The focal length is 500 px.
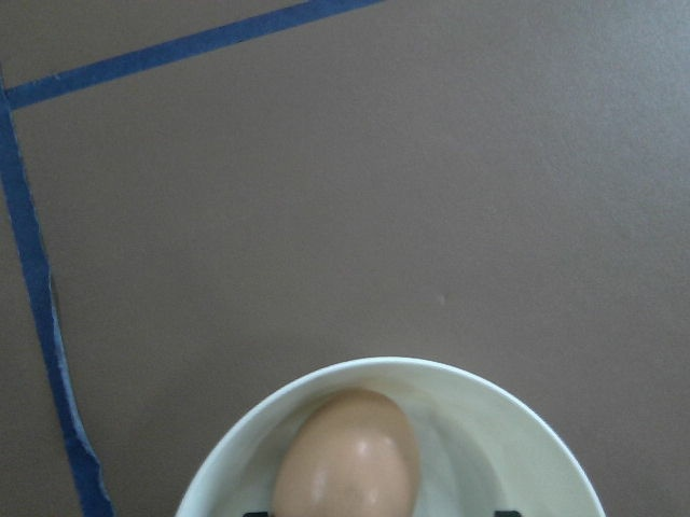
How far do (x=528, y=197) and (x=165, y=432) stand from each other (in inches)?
6.56

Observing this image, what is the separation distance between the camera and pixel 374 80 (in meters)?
0.21

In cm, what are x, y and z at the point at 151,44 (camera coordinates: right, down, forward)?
(-8.2, -9.2, 21.1)

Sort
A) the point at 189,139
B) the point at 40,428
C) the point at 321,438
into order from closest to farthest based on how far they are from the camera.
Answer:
the point at 321,438 → the point at 40,428 → the point at 189,139

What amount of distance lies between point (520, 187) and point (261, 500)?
0.15 metres

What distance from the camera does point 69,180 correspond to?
19.7cm

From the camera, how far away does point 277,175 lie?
202 mm

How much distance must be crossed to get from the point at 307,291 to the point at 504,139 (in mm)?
104

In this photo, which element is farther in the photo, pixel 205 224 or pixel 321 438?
pixel 205 224

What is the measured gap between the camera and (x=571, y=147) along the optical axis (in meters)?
0.21

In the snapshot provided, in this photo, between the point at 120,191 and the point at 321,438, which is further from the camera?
the point at 120,191

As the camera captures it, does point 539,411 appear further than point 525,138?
No

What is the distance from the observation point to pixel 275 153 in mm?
204

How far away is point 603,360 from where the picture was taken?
0.19m

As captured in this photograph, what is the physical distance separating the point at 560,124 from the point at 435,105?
0.05m

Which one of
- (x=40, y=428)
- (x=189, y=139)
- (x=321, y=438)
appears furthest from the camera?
(x=189, y=139)

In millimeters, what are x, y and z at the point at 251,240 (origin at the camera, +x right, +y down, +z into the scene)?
(-37, -8, 196)

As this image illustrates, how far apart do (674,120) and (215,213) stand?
19.9 centimetres

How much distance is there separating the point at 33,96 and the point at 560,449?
9.21 inches

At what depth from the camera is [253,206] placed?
0.20m

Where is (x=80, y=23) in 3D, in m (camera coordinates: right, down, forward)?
(-0.113, -0.101, 0.212)

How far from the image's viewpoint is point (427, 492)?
6.99 inches

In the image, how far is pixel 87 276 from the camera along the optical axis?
0.19m
